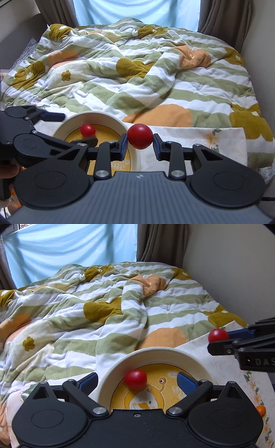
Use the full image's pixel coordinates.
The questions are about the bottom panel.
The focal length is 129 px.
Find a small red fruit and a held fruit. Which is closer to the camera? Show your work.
Small red fruit: pixel (135, 379), depth ~ 18.6 cm
Held fruit: pixel (218, 335), depth ~ 14.8 cm
Comparison: 14.8 < 18.6
Closer to the camera: held fruit
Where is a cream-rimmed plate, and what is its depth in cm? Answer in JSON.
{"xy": [155, 357], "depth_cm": 21.6}
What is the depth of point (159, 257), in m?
1.036
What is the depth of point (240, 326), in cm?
29.3
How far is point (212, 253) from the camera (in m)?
0.658
